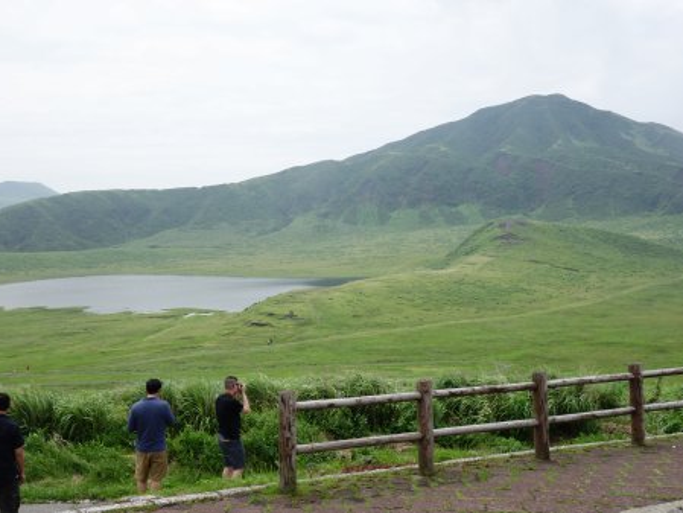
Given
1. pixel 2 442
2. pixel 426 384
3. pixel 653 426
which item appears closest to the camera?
pixel 2 442

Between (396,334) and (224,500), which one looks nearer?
(224,500)

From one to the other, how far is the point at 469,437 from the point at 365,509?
6.09m

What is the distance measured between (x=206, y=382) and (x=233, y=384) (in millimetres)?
3809

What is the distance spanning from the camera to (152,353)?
200 ft

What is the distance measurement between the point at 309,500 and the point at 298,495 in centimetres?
24

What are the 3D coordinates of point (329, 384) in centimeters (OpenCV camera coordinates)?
(-27, 280, 1578)

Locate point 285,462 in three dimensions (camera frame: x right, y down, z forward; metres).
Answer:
(-0.78, 2.83, 9.90)

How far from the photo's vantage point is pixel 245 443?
13496mm

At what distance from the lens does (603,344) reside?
200 ft

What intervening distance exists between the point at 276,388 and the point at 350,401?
18.0 ft

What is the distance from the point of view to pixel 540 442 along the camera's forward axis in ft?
38.5

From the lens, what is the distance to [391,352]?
58.6 meters

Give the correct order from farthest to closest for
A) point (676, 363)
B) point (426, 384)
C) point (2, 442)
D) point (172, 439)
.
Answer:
point (676, 363) → point (172, 439) → point (426, 384) → point (2, 442)

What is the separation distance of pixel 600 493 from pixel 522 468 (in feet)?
4.72

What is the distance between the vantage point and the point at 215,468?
505 inches

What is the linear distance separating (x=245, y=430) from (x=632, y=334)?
59.6m

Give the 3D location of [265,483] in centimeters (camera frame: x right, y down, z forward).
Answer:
(-112, 335, 1059)

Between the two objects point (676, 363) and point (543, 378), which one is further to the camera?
point (676, 363)

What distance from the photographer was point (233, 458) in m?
11.6

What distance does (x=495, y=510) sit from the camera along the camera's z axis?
928 centimetres

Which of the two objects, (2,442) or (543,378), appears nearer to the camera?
(2,442)

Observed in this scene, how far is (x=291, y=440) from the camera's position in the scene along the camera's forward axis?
9.89m
